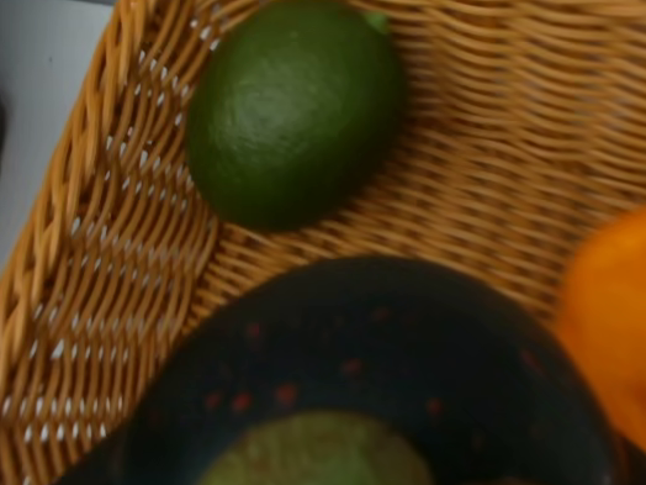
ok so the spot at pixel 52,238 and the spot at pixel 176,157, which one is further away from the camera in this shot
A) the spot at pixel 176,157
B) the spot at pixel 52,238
A)
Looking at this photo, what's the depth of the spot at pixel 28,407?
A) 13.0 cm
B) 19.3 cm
B)
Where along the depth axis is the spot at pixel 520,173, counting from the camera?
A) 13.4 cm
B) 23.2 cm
B)
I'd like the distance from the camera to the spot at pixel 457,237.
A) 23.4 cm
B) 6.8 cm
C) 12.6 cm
A)
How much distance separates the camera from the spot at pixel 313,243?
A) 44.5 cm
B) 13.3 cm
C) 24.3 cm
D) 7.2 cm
C)
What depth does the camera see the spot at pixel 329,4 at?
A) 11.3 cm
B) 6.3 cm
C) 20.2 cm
C)
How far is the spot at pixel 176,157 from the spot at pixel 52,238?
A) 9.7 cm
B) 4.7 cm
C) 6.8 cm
B)
